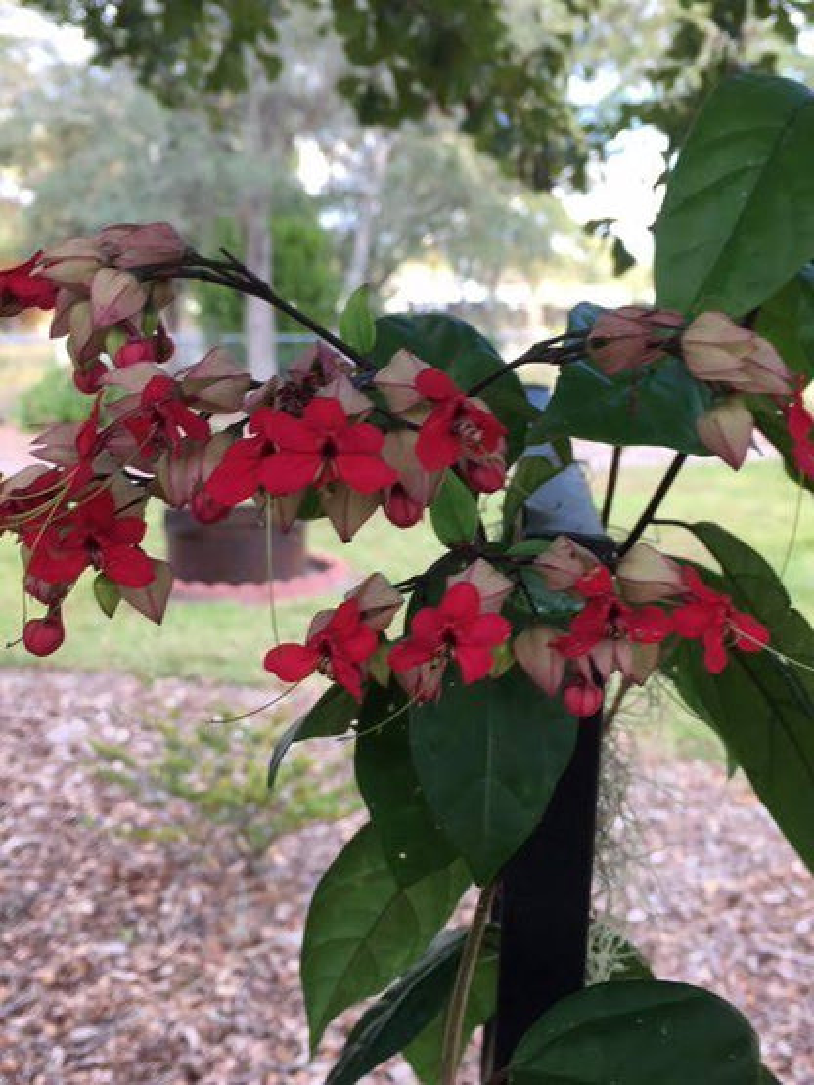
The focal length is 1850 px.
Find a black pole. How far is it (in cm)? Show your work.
Location: (558, 835)
Endpoints: (499, 1082), (546, 395)
Span in the image = √((546 - 499)² + (1082 - 395)²) = 689 px
Actual span ≈ 17.8 cm
Distance from the camera = focal length · actual span / span in the image = 1850 · 17.8 / 689 = 47.8 cm
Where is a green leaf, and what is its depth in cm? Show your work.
Location: (638, 1039)
Endpoints: (519, 1044), (756, 1037)
Span in the image = √((756 - 519)² + (1044 - 1037)²) = 237 px
Actual span ≈ 6.0 cm
Distance from the camera = focal length · actual span / span in the image = 1850 · 6.0 / 237 = 46.8 cm
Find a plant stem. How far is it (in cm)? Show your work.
Location: (541, 356)
Endpoints: (466, 393), (584, 339)
Span in the image = √((584 - 466)² + (393 - 339)²) = 130 px
Actual span ≈ 2.8 cm
Distance from the camera = focal length · actual span / span in the image = 1850 · 2.8 / 130 = 39.8 cm
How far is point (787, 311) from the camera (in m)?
0.46
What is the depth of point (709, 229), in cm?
40.1
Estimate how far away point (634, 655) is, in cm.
38.4
